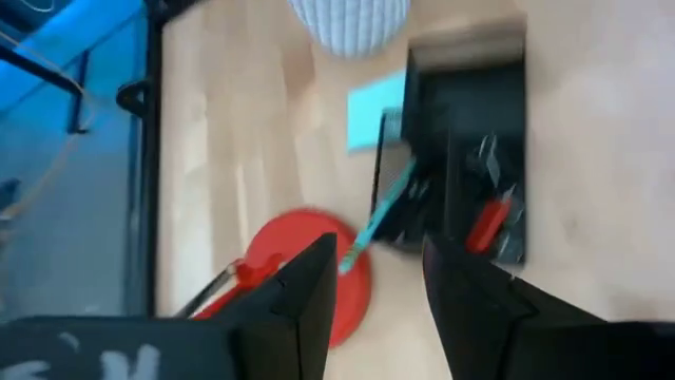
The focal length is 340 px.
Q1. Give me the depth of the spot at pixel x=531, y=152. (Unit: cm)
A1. roughly 30.3 centimetres

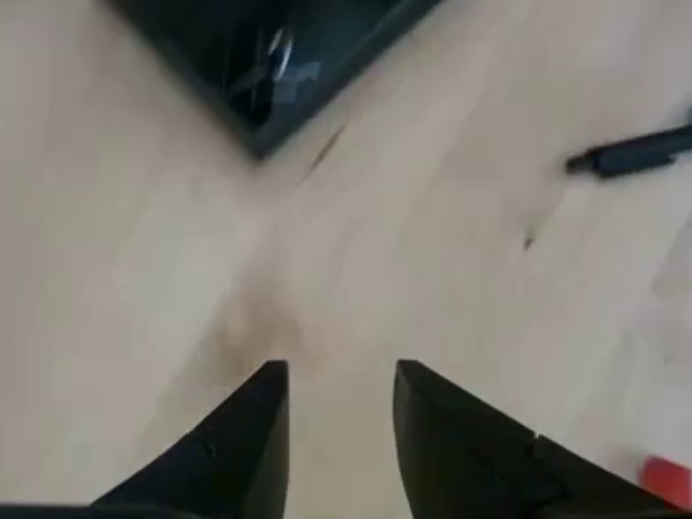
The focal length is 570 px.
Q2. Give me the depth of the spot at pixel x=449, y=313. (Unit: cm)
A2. roughly 23.4 centimetres

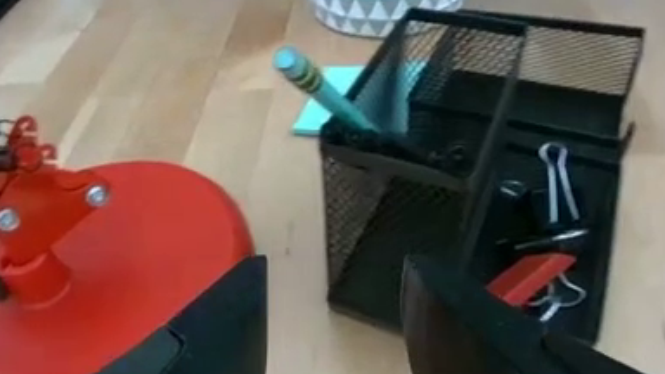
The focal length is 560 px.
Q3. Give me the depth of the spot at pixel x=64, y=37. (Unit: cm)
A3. roughly 46.9 centimetres

